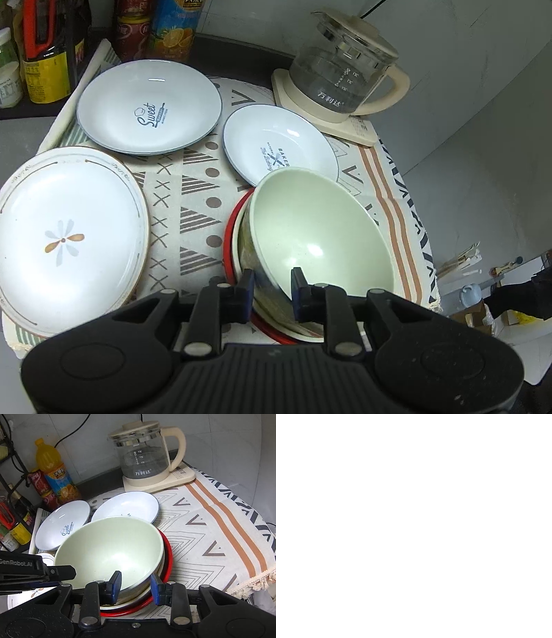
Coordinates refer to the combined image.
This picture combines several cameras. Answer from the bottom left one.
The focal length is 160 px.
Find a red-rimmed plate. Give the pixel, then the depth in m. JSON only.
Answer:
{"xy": [169, 559], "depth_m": 0.190}

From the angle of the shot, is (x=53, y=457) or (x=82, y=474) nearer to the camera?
(x=53, y=457)

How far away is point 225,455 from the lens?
628 millimetres

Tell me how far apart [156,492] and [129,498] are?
0.079m

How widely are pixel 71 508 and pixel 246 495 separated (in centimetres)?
99.1

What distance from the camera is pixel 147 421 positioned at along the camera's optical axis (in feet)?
1.277

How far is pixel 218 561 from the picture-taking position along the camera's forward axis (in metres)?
0.260

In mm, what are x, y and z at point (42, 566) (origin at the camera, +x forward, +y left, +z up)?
(117, 84, -35)

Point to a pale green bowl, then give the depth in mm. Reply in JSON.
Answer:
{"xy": [110, 546], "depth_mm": 241}

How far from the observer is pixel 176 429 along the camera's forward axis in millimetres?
372

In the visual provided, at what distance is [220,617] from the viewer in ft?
0.168

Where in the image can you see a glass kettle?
[144, 457]

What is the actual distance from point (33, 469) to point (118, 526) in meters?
0.462

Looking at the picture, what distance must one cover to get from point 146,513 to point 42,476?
39.5cm

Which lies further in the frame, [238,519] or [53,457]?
[53,457]

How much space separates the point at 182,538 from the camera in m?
0.315

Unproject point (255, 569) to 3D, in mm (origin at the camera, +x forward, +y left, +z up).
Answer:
(225, -221, -76)

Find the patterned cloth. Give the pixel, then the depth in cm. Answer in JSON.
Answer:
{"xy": [205, 535], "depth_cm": 30.4}

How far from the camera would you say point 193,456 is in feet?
2.009

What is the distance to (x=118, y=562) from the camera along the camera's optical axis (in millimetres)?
235
